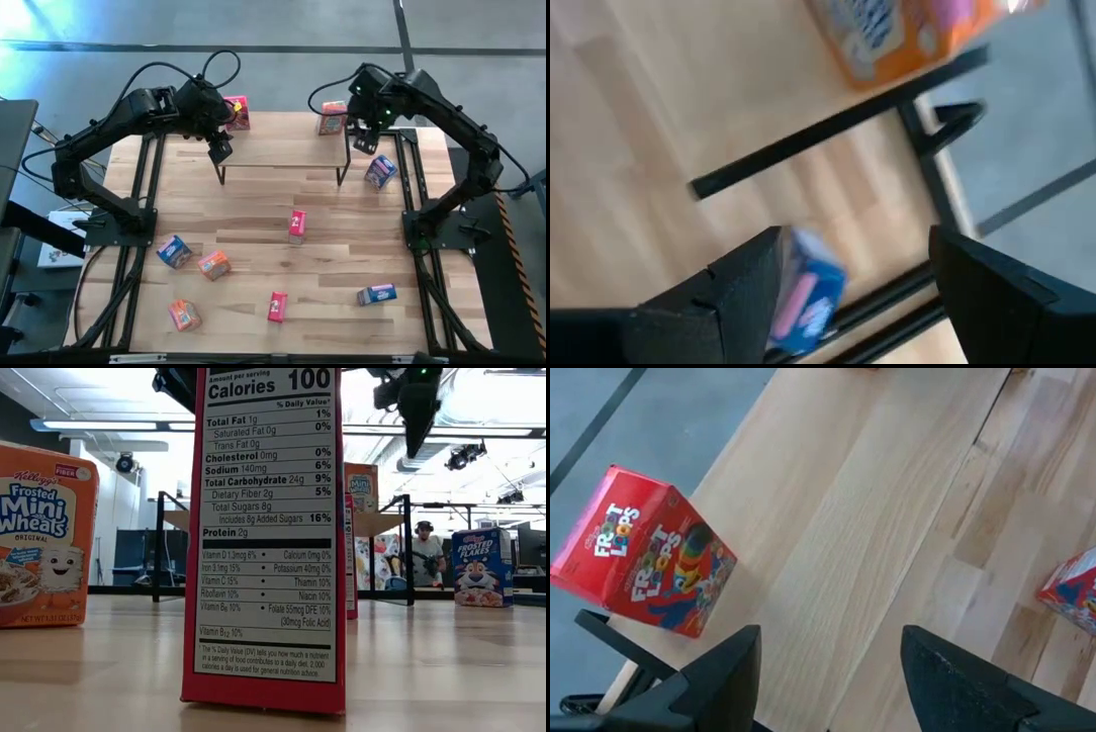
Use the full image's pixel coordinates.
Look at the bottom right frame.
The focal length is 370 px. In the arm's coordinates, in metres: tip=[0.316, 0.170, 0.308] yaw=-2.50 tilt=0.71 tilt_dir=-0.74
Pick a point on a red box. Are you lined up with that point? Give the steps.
Red box: pixel (644, 570)
Spot straight below the gripper: (859, 695)
Gap right in the image ≈ -0.106 m
Gap up in the image ≈ 0.053 m
Image right, in the arm's axes = (cos(yaw), sin(yaw)) = (cos(-2.50), sin(-2.50)) = (-0.801, -0.598)
Image up, in the arm's axes = (-sin(yaw), cos(yaw)) = (0.598, -0.801)
Move = gap right × image right + gap up × image up = -0.106 × (-0.801, -0.598) + 0.053 × (0.598, -0.801) = (0.117, 0.021) m
Goal = tip + move = (0.316, 0.170) + (0.117, 0.021) = (0.433, 0.191) m
Length of the move = √(0.117² + 0.021²) = 0.119 m
Lined up (within 0.02 m)? 0.119 ≥ 0.02, so no
